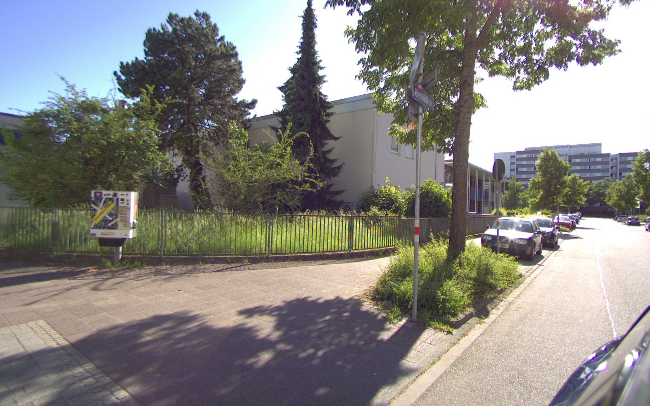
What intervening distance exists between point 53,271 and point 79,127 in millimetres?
6153

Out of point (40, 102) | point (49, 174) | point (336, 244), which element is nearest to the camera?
point (336, 244)

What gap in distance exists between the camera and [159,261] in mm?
8006

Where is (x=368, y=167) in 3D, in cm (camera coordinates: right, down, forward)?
(290, -184, 2038)

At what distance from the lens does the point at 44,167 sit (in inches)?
483

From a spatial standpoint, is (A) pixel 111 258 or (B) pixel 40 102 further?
(B) pixel 40 102

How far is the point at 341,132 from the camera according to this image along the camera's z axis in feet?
71.1

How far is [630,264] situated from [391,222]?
798 centimetres

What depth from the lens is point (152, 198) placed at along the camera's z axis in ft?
96.9

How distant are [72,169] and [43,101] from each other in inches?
161

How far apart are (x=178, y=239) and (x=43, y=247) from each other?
10.9 feet

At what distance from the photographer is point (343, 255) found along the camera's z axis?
382 inches

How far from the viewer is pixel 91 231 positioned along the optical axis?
7569mm

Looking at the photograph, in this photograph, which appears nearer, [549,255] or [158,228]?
[158,228]

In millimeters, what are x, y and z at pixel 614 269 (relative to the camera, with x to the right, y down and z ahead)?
(8842, 2039, 10116)

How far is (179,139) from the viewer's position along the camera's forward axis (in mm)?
22655

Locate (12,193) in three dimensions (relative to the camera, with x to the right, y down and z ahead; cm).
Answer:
(-1539, -27, 1679)

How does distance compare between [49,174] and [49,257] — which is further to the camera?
[49,174]

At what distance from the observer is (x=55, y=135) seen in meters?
12.3

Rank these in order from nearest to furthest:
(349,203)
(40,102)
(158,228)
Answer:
(158,228) < (40,102) < (349,203)

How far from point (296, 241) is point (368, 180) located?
11633 mm

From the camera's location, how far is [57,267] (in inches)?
290

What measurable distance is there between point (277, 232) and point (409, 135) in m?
4.79
